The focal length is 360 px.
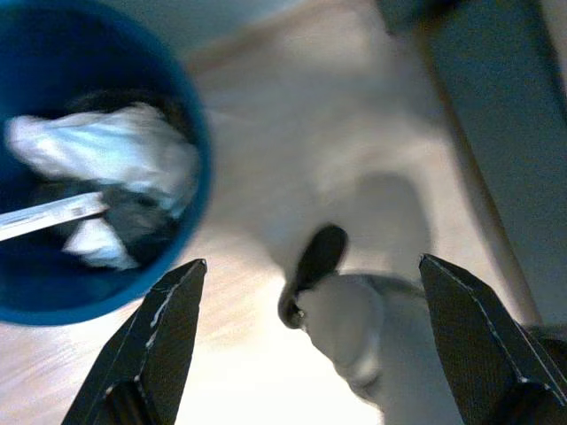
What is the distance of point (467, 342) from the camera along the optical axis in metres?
0.083

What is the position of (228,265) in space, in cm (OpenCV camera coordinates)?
(-10.1, 9.4, 64.1)

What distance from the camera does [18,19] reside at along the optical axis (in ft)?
1.166

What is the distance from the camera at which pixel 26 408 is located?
0.623 meters

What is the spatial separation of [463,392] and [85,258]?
19.65 inches

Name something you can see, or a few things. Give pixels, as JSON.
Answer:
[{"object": "blue bin", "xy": [190, 116]}, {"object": "wooden floor", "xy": [292, 133]}]

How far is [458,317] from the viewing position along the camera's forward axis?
8.8cm

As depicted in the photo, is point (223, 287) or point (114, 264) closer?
point (114, 264)

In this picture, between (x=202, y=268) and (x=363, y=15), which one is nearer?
(x=202, y=268)

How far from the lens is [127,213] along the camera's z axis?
1.518 ft

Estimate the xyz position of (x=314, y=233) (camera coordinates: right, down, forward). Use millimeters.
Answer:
(53, 38, 659)

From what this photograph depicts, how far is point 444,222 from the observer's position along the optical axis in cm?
67.8

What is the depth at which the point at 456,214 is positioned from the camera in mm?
679

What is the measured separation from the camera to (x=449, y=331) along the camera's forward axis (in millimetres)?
92

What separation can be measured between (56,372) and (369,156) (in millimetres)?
677

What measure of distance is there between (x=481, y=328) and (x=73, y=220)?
0.506 meters

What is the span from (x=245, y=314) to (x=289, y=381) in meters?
0.149
